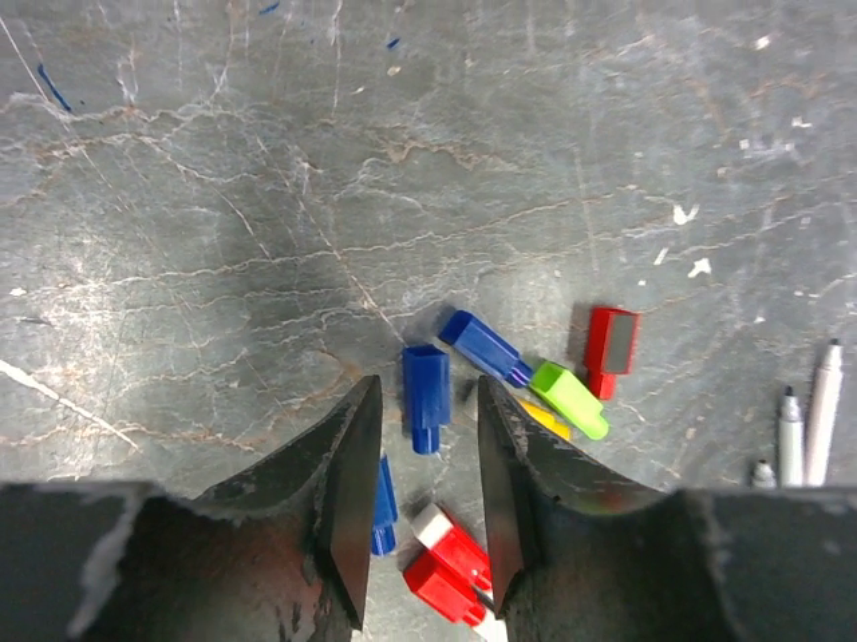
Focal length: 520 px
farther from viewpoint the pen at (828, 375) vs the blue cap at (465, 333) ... The pen
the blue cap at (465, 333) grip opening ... 1 centimetre
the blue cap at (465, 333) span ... 3 centimetres
